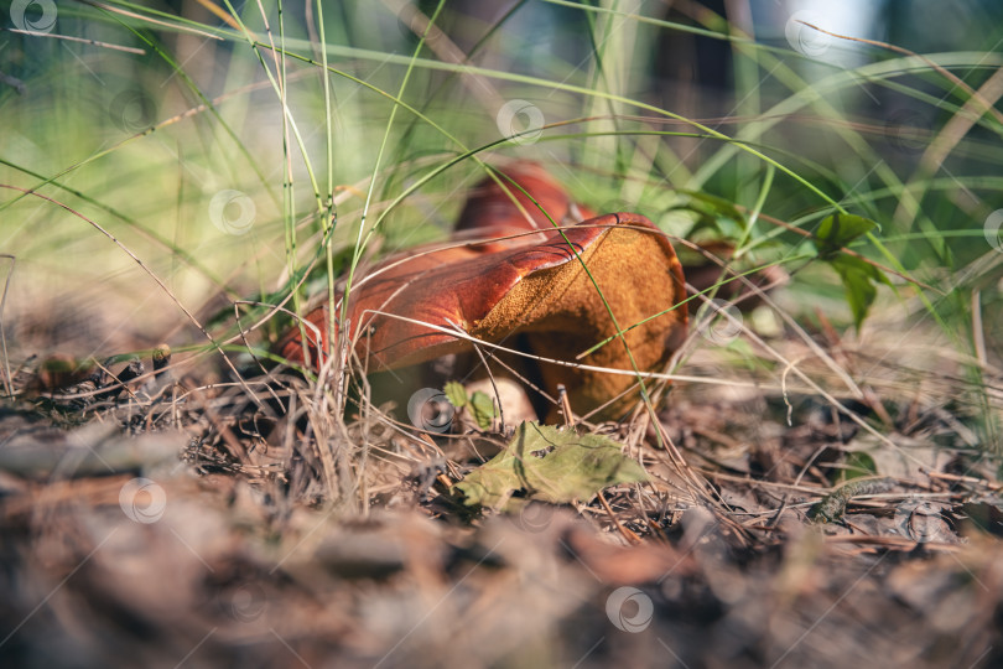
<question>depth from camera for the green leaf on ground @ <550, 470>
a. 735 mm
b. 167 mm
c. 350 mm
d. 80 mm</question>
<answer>b. 167 mm</answer>
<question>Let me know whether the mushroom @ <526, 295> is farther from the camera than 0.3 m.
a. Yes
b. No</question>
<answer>b. No</answer>
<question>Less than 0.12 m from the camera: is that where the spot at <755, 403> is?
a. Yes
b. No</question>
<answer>b. No</answer>
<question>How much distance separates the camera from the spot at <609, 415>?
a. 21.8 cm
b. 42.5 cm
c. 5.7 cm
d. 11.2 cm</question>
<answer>a. 21.8 cm</answer>
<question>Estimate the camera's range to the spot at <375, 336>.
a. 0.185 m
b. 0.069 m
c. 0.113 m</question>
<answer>a. 0.185 m</answer>
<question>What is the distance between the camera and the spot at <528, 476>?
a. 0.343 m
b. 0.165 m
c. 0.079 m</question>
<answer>b. 0.165 m</answer>
